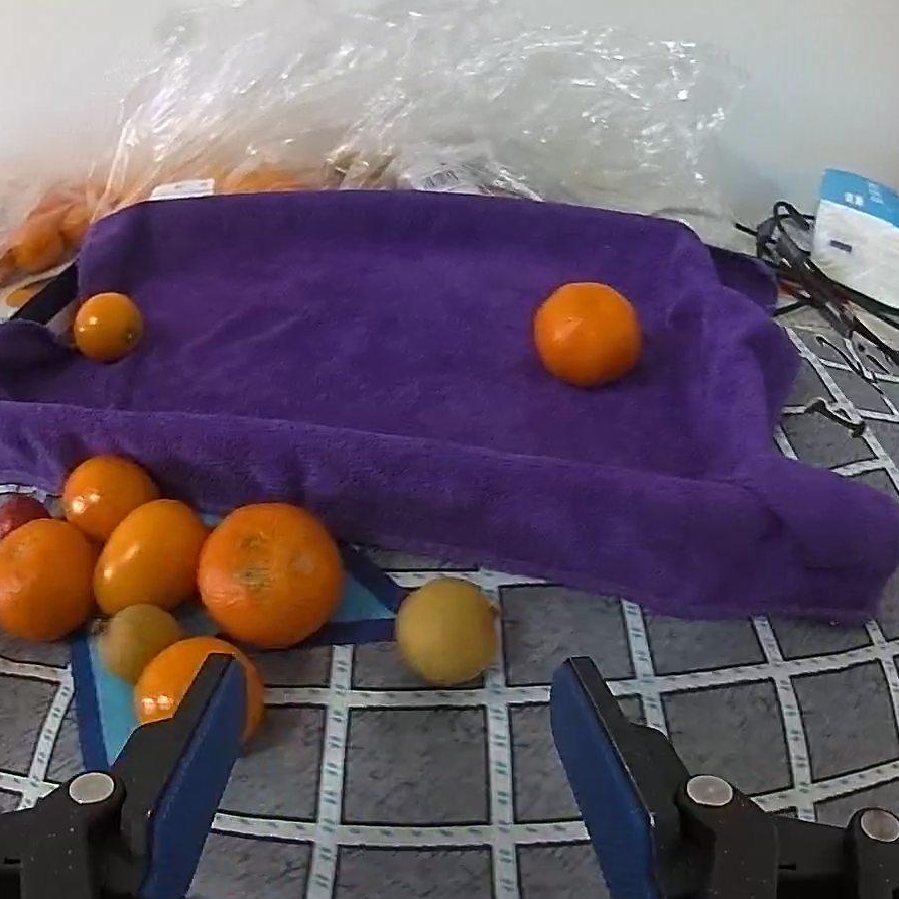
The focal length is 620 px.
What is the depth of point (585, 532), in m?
0.17
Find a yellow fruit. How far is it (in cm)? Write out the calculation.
Location: (443, 625)
Opposite edges: (446, 579), (446, 685)
Apparent size = 685 - 579 = 106 px
Real size ≈ 2.8 cm
Depth = focal length · real size / apparent size = 620 · 2.8 / 106 = 16.4 cm
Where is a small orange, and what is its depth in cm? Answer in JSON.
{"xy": [589, 334], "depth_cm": 21.7}
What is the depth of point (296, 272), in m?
0.32
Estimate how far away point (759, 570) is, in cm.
15.9
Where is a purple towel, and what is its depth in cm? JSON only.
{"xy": [337, 357], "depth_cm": 25.8}
